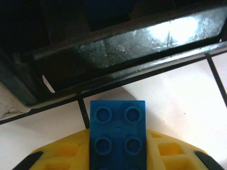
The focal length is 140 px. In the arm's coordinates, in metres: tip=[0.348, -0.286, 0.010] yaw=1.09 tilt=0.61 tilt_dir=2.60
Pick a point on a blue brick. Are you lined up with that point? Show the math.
Blue brick: pixel (117, 134)
Spot straight below the gripper: (114, 137)
Error right in the image ≈ 0.001 m
Error up in the image ≈ 0.005 m
Image right, in the arm's axes = (cos(yaw), sin(yaw)) = (cos(1.09), sin(1.09)) = (0.462, 0.887)
Image up, in the arm's axes = (-sin(yaw), cos(yaw)) = (-0.887, 0.462)
Move = error right · image right + error up · image up = 0.001 · (0.462, 0.887) + 0.005 · (-0.887, 0.462) = (-0.004, 0.003) m
Goal = tip + move = (0.348, -0.286) + (-0.004, 0.003) = (0.344, -0.283) m
Length of the move = √((-0.004)² + 0.003²) = 0.005 m
Lined up (within 0.02 m)? 0.005 < 0.02, so yes
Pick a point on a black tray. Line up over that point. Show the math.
Black tray: pixel (124, 46)
Spot straight below the gripper: (114, 137)
Error right in the image ≈ 0.002 m
Error up in the image ≈ 0.046 m
Image right, in the arm's axes = (cos(yaw), sin(yaw)) = (cos(1.09), sin(1.09)) = (0.462, 0.887)
Image up, in the arm's axes = (-sin(yaw), cos(yaw)) = (-0.887, 0.462)
Move = error right · image right + error up · image up = 0.002 · (0.462, 0.887) + 0.046 · (-0.887, 0.462) = (-0.040, 0.023) m
Goal = tip + move = (0.348, -0.286) + (-0.040, 0.023) = (0.308, -0.263) m
Length of the move = √((-0.040)² + 0.023²) = 0.046 m
Lined up before the move (within 0.02 m)? 0.046 ≥ 0.02, so no
